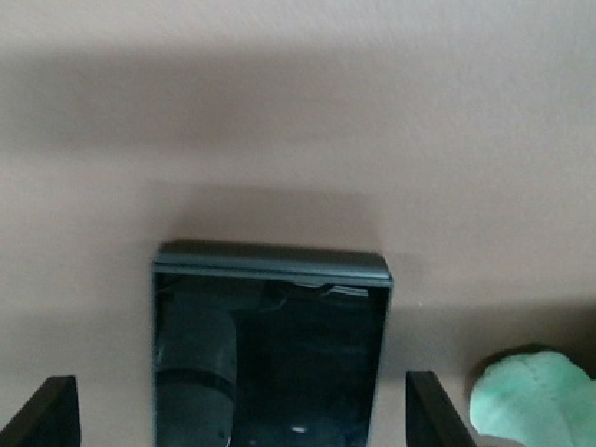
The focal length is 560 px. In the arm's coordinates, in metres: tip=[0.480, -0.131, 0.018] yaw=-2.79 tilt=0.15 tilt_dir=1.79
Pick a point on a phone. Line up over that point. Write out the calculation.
Phone: pixel (269, 365)
Spot straight below the gripper: (243, 372)
Offset right in the image ≈ 0.007 m
Offset up in the image ≈ 0.003 m
Image right, in the arm's axes = (cos(yaw), sin(yaw)) = (cos(-2.79), sin(-2.79)) = (-0.939, -0.344)
Image up, in the arm's axes = (-sin(yaw), cos(yaw)) = (0.344, -0.939)
Move = offset right × image right + offset up × image up = 0.007 × (-0.939, -0.344) + 0.003 × (0.344, -0.939) = (-0.006, -0.005) m
Goal = tip + move = (0.480, -0.131) + (-0.006, -0.005) = (0.474, -0.136) m
Length of the move = √((-0.006)² + (-0.005)²) = 0.008 m
Lined up before moving (within 0.02 m)? 0.008 < 0.02, so yes
